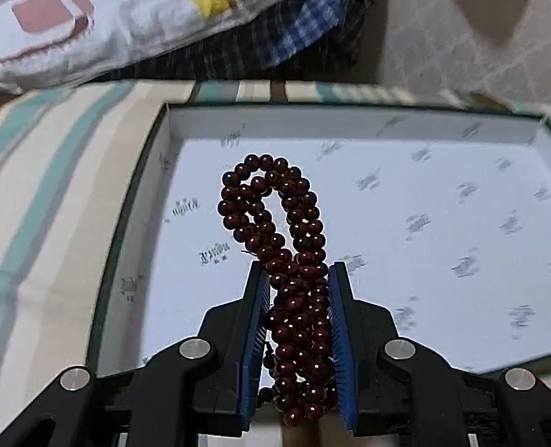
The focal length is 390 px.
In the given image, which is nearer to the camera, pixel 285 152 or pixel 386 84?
pixel 285 152

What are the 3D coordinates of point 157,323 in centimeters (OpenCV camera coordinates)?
(-6.1, 5.2, 19.2)

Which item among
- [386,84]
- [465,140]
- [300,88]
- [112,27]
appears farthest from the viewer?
[386,84]

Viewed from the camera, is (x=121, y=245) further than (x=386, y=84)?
No

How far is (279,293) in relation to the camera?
111 mm

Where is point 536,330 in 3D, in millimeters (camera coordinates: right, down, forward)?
(149, 67, 187)

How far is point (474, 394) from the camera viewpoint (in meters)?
0.066

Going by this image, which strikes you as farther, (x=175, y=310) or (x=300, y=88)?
(x=300, y=88)

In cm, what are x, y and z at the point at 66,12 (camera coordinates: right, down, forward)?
(-33.3, -31.5, 48.2)

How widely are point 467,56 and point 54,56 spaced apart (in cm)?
83.6

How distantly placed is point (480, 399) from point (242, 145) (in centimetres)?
25.4

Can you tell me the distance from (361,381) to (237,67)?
72.1cm

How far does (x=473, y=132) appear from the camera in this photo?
0.297 m

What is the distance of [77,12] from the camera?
48.8 centimetres

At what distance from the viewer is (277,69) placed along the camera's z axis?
2.474 feet

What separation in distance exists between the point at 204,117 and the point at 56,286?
160 mm

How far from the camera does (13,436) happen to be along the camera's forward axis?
1.93 inches

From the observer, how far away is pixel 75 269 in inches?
8.26

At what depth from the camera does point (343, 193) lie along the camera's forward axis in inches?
10.23

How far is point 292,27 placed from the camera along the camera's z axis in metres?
0.708

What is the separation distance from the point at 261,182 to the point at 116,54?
0.486 m

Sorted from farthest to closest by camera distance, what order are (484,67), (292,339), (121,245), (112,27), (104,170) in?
(484,67), (112,27), (104,170), (121,245), (292,339)

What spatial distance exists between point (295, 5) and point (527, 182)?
0.600 metres
